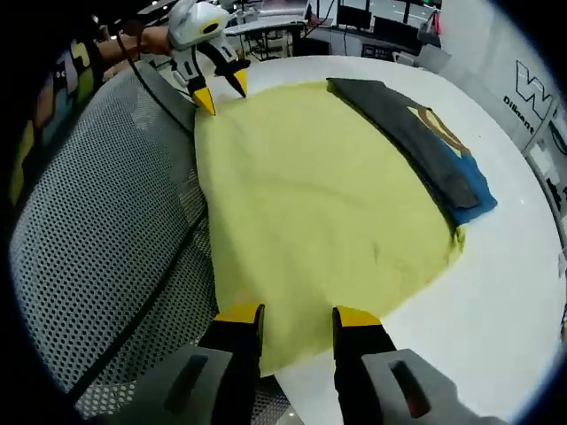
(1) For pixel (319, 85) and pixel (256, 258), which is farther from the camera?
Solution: pixel (319, 85)
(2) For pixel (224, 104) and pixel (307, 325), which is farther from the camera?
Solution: pixel (224, 104)
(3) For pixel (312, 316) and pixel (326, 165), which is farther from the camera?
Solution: pixel (326, 165)
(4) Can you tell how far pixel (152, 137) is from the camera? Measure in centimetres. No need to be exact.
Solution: 15
